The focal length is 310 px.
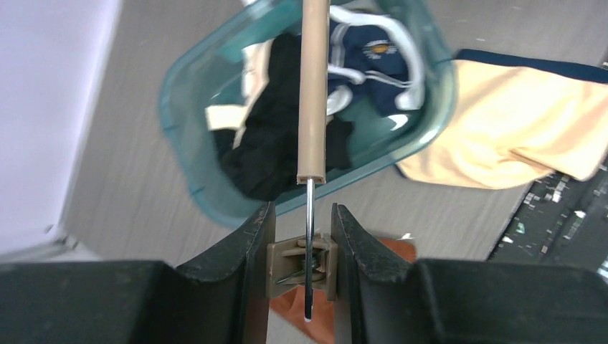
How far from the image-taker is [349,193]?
0.448 meters

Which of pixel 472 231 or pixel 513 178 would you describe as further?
pixel 472 231

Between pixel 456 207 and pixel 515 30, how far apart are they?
0.227 metres

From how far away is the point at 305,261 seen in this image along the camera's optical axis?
0.120 metres

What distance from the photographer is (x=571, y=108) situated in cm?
35.3

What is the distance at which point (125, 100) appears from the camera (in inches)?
22.10

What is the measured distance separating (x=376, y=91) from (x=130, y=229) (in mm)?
506

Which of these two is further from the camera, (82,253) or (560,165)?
(82,253)

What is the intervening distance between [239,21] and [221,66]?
0.080 m

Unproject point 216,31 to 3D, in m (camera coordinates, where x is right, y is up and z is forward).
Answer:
(-0.113, 0.186, 0.400)

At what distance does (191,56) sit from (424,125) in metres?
0.314

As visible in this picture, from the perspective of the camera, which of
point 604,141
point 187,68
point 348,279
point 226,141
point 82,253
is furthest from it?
point 82,253

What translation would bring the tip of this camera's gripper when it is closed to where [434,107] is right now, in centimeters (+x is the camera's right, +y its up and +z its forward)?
(14.7, 9.2, 19.1)

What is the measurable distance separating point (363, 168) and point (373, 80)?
0.121m

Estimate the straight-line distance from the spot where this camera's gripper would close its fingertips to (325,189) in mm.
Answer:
225

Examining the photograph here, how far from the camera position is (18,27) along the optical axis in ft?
1.517

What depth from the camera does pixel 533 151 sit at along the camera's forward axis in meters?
0.359

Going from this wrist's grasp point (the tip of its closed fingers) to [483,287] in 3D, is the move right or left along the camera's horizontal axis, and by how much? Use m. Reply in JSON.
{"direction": "right", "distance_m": 0.022}

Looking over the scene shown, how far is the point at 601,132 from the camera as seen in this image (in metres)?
0.339

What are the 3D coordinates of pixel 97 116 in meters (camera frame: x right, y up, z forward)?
(-0.392, 0.110, 0.585)

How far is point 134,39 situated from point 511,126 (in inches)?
23.74

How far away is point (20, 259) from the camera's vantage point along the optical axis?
0.598 meters

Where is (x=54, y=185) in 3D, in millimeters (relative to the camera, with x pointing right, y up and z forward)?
(-500, -23, 615)

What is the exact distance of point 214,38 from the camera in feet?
1.323

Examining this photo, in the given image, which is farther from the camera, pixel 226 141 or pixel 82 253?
pixel 82 253

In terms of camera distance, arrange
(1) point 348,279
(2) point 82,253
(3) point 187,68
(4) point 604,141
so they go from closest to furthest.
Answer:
(1) point 348,279 < (4) point 604,141 < (3) point 187,68 < (2) point 82,253

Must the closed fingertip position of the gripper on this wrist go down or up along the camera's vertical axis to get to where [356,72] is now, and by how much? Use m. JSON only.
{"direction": "up", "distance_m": 0.144}
